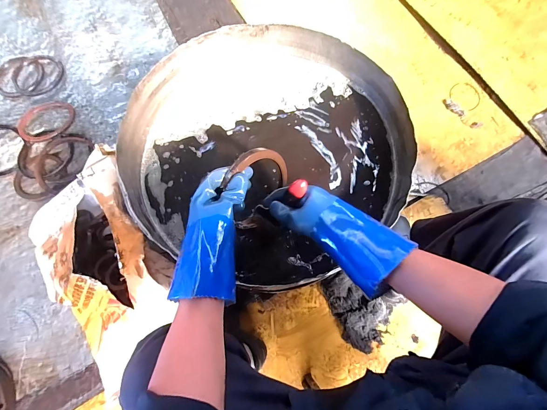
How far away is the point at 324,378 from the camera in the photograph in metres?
0.73

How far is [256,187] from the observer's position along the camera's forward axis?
0.56 m

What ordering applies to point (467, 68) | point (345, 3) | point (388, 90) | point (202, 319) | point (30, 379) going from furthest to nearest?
point (345, 3) → point (467, 68) → point (30, 379) → point (388, 90) → point (202, 319)

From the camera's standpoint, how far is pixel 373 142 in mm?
606

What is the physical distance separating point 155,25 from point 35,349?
107.0cm

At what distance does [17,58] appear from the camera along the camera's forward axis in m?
0.93

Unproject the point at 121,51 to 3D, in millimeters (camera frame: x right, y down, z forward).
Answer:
(-532, -540, 963)

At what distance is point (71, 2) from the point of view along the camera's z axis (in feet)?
3.28

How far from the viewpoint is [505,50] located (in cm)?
102.4

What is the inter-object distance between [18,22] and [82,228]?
842 millimetres

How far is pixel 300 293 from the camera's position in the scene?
0.78 meters

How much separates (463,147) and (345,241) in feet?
2.73

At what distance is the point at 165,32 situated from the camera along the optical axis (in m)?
0.99

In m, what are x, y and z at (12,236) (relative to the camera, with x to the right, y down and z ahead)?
(-0.723, 0.088, 0.760)

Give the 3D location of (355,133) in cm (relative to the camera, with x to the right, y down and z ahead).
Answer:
(18.5, -16.1, 62.0)

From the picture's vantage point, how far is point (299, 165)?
1.907 feet

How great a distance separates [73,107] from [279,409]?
3.323ft

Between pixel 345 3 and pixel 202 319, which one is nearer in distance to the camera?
pixel 202 319

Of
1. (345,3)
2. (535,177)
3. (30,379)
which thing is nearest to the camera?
(30,379)

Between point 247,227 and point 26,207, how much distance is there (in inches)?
28.72

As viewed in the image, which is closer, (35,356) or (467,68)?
(35,356)

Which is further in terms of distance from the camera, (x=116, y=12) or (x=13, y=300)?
(x=116, y=12)

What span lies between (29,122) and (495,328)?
1.20 m
